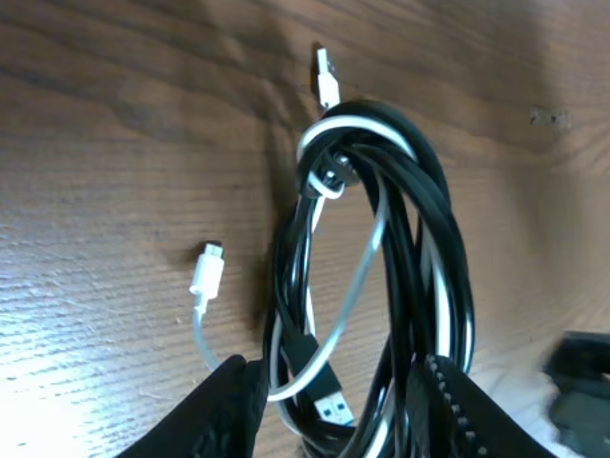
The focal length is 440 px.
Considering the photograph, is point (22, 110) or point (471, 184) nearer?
point (22, 110)

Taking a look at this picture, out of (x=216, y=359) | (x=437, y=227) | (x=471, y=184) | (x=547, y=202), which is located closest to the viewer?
(x=437, y=227)

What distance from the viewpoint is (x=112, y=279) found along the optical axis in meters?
0.17

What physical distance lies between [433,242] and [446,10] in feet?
0.64

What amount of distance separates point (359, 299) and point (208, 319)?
9.2cm

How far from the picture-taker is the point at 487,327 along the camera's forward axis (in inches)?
13.59

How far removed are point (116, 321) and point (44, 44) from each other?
9.8cm

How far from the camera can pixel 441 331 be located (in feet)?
0.42

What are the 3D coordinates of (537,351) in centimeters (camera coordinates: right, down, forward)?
(23.2, 12.3, 41.4)

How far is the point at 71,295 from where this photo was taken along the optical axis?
0.16m

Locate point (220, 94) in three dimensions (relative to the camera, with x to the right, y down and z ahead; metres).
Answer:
(-0.034, -0.055, 0.181)

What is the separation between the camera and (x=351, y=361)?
25.2 cm

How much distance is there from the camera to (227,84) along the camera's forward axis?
0.18 meters

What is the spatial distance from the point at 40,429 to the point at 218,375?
118 mm

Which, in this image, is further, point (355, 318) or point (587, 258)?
point (587, 258)

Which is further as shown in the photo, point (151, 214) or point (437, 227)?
point (151, 214)

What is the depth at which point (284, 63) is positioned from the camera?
0.20 m

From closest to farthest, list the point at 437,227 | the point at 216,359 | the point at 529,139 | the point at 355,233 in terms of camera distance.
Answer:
the point at 437,227 → the point at 216,359 → the point at 355,233 → the point at 529,139

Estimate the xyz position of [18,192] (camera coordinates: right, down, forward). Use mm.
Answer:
(-92, -12, 146)

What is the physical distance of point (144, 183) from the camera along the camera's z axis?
168mm

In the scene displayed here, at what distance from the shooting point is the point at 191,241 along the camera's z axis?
0.600 feet

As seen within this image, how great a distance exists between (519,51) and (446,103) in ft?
0.33

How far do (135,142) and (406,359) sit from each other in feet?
0.40
